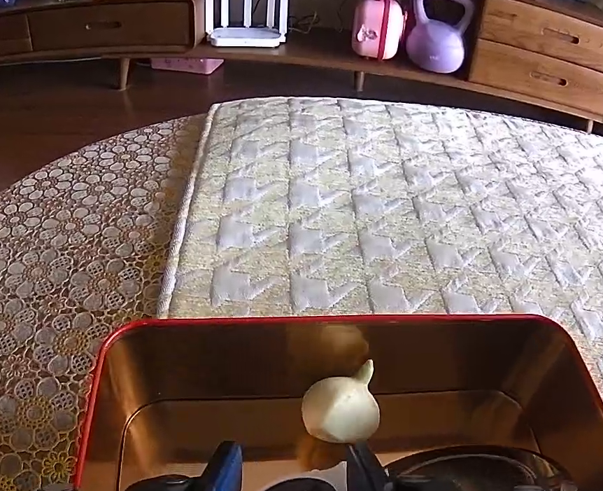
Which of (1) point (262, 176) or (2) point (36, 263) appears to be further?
(1) point (262, 176)

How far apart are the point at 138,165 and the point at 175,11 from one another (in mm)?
1294

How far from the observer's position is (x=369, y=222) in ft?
1.125

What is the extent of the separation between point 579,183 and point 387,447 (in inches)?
13.17

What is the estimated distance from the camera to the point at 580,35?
4.412 ft

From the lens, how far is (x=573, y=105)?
147.3 cm

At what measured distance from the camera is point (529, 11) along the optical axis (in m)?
1.338

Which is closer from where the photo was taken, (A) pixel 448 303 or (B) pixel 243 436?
(B) pixel 243 436

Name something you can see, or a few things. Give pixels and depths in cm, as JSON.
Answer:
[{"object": "red tin", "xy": [334, 326], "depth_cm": 19.1}]

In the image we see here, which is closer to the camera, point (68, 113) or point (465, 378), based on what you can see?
point (465, 378)

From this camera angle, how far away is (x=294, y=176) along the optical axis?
1.215 feet

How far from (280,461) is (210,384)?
43mm

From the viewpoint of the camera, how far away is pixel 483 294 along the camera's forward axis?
0.980 feet

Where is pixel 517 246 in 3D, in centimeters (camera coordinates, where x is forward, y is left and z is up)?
(33.8, -14.7, 0.3)

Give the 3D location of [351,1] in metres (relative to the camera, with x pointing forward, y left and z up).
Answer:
(1.683, -0.172, 0.856)

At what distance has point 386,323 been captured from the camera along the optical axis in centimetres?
19.1

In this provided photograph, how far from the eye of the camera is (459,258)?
321 millimetres

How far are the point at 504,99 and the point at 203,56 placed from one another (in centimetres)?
95.7
